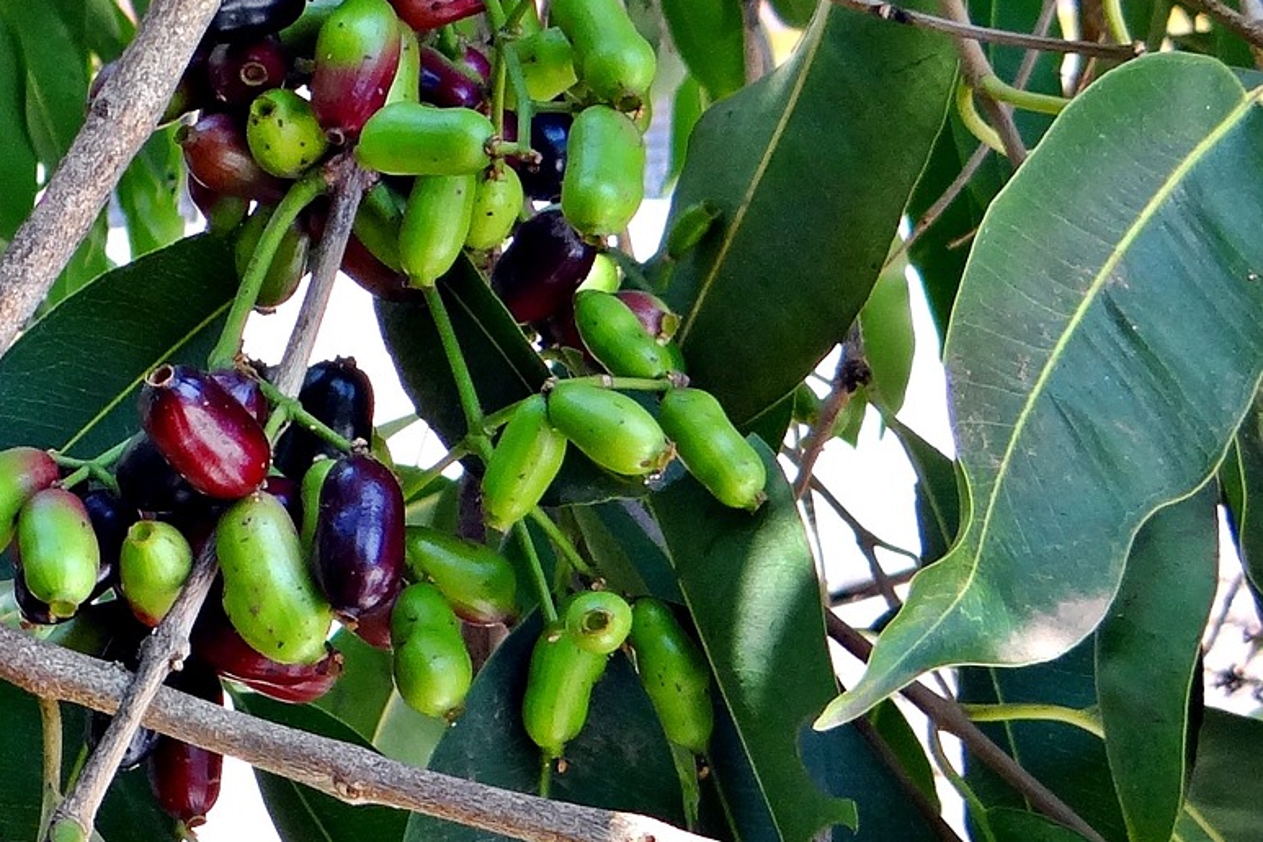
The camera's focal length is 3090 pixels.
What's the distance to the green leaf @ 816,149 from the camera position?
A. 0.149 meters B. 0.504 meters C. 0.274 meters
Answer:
B
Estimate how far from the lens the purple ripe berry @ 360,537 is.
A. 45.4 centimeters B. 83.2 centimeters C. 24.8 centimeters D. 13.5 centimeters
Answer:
A
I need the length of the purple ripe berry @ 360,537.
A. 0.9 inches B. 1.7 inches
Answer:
A
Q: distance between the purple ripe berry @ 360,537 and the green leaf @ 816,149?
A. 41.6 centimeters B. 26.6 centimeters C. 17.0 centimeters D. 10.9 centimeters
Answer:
D
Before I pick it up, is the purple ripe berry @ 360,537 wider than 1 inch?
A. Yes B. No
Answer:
B
